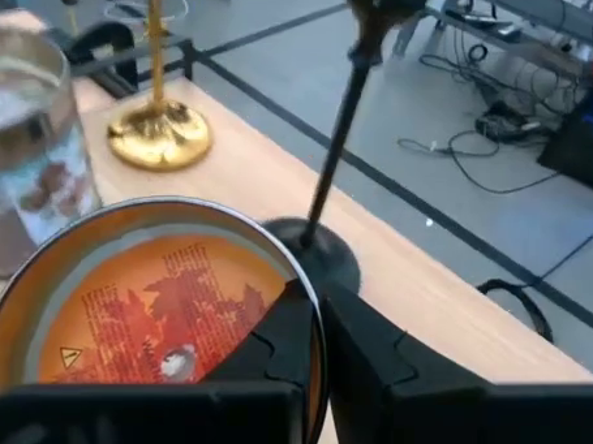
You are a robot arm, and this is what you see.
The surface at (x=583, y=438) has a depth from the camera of 4 cm.
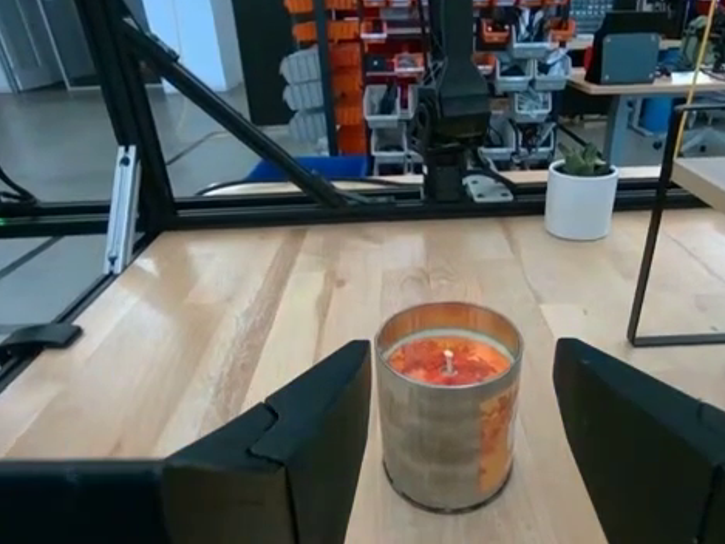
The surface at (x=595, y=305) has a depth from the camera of 42 cm.
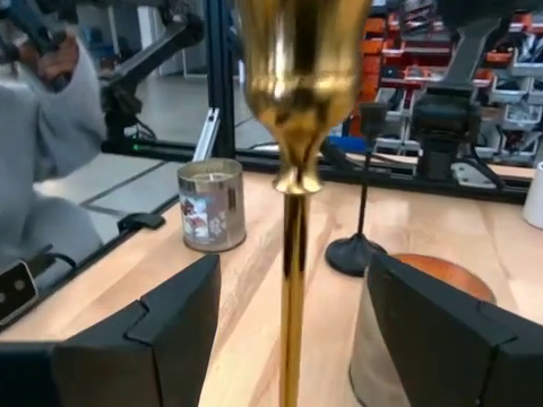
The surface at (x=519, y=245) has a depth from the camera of 44 cm.
